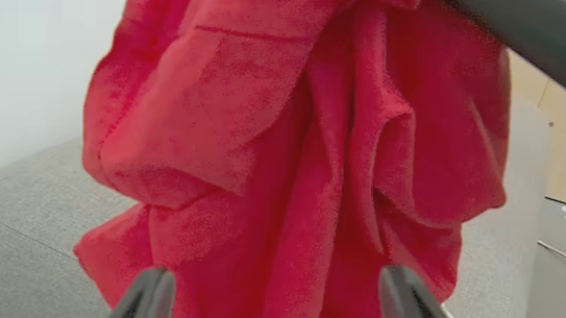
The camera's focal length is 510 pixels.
How far away from the viewer does the spot at column 13, row 188 sit?
(A) 25.7 centimeters (B) 49.1 centimeters
B
What's the distance from my viewpoint to the spot at column 361, row 37?
(A) 16.6 centimeters (B) 8.5 centimeters
A
What is the depth value of the spot at column 470, row 292?
(A) 67.4 centimeters (B) 43.6 centimeters (C) 104.3 centimeters (D) 161.2 centimeters
B
